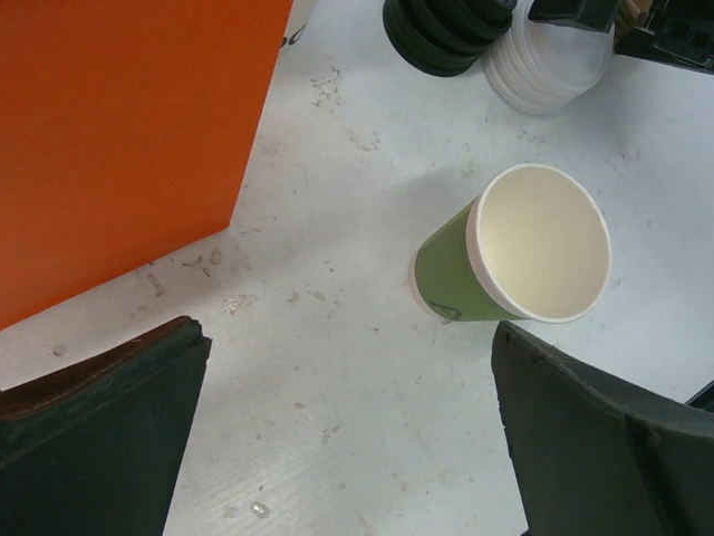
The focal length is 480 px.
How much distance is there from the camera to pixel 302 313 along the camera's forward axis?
1.036 ft

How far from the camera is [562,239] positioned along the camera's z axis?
0.936ft

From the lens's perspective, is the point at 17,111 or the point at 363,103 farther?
the point at 363,103

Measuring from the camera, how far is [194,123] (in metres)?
0.163

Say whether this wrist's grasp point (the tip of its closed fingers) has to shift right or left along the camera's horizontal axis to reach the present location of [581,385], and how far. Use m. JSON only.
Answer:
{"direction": "right", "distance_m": 0.046}

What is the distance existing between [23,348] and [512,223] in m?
0.286

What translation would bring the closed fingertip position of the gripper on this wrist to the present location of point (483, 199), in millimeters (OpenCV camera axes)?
(68, -54, 97)

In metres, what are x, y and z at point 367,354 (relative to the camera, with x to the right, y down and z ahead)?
(0.007, 0.058, 0.324)

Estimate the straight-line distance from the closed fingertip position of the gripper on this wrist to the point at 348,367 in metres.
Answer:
0.175

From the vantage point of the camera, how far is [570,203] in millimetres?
276

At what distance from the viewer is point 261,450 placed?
28.9cm

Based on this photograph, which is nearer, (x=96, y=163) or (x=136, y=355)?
(x=136, y=355)

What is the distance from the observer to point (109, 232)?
0.213 metres

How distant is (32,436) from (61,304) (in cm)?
23.0

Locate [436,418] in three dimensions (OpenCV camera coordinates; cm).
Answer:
(5.5, 10.4, 33.1)

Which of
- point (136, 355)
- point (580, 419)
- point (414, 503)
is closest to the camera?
point (580, 419)

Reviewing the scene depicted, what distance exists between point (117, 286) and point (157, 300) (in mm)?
24

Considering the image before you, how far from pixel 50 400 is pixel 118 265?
19.9 cm

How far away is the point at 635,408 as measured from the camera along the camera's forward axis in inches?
3.12

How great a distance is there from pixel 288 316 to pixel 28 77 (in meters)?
0.221

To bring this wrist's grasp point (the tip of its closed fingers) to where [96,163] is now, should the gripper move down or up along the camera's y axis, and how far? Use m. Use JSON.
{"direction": "up", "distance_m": 0.052}

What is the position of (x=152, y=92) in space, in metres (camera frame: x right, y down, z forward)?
(-0.057, -0.049, 0.134)

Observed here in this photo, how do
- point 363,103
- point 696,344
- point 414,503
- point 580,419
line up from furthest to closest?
1. point 696,344
2. point 363,103
3. point 414,503
4. point 580,419

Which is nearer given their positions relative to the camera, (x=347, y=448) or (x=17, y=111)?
(x=17, y=111)

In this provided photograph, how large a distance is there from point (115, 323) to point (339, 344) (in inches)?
5.35

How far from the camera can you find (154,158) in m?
0.171

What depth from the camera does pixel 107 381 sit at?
0.309 ft
